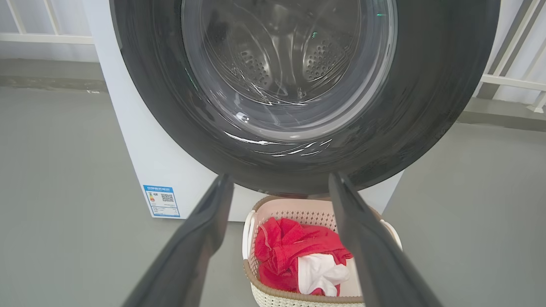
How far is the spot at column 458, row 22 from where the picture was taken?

31.5 centimetres

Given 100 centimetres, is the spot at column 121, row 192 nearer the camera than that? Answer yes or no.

yes

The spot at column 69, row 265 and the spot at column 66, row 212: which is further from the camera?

the spot at column 66, row 212

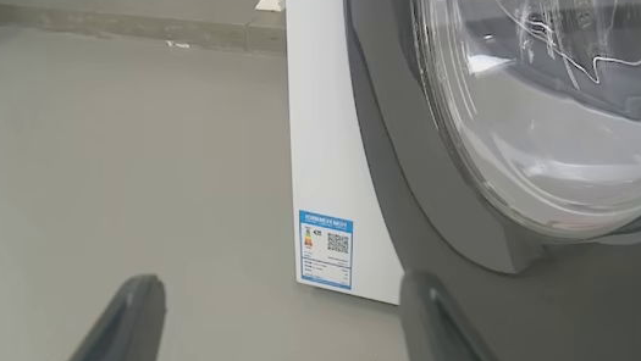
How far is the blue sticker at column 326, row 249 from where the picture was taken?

67.6 centimetres

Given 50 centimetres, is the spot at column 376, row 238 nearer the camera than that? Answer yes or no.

no

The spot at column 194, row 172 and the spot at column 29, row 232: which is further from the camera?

the spot at column 194, row 172

